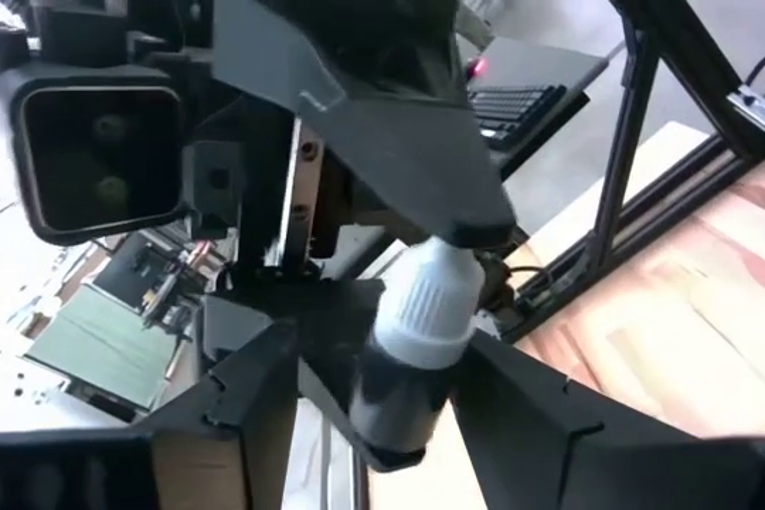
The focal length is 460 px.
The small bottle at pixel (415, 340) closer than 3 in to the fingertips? yes
